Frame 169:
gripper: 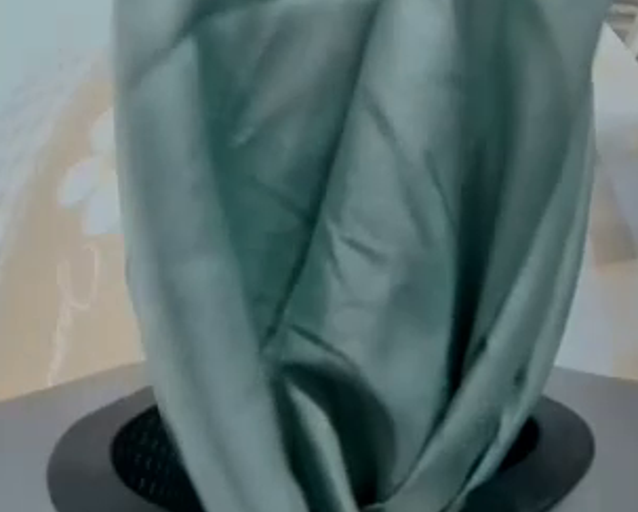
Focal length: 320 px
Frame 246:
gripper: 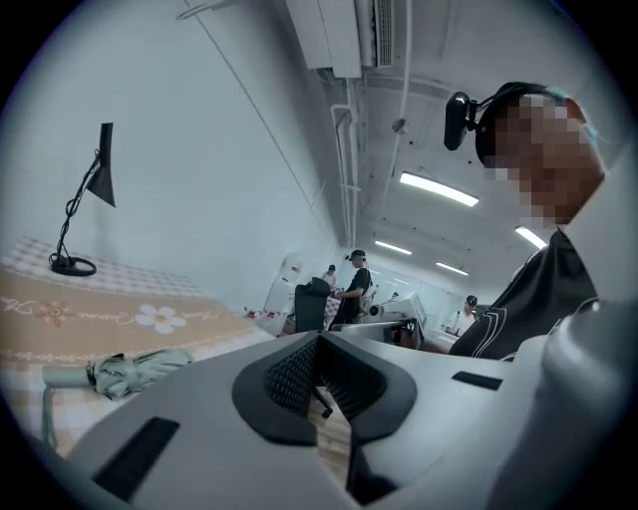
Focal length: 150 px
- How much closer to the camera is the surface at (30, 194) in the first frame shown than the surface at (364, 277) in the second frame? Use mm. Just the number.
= 1472
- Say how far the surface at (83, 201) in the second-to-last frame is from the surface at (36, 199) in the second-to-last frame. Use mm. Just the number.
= 99
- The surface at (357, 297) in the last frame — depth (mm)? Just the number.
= 1752
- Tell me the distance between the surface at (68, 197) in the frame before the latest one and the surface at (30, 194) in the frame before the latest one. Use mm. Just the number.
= 89
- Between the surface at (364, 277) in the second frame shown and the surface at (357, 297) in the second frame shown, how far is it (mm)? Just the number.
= 257
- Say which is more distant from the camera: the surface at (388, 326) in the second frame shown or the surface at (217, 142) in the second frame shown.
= surface at (217, 142) in the second frame shown
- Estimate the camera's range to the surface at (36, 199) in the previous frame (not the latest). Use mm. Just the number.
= 298
